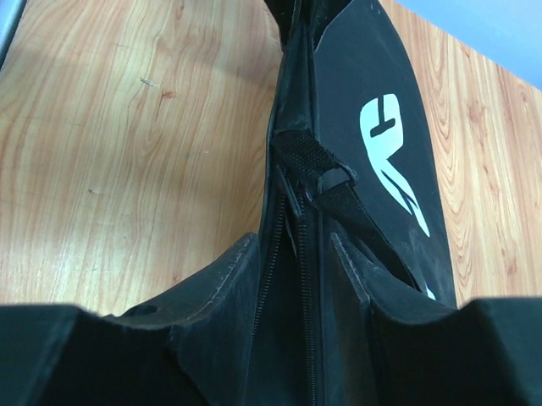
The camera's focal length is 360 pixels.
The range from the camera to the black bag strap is 6.0 in.
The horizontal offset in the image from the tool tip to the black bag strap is 0.4 in right.
